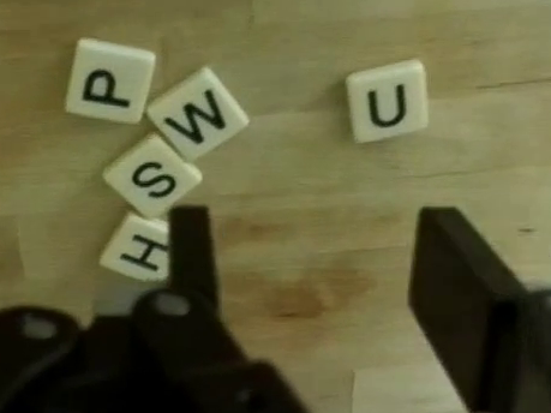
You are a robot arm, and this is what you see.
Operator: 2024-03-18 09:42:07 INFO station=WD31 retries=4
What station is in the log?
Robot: The station in the log is WD31.
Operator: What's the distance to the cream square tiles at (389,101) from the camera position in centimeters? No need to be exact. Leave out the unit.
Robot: 22
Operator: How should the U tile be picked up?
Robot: Grip it gently by opposite edges.
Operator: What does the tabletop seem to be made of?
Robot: Light-coloured wood.
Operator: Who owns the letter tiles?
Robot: I can't tell who owns them from the photo.
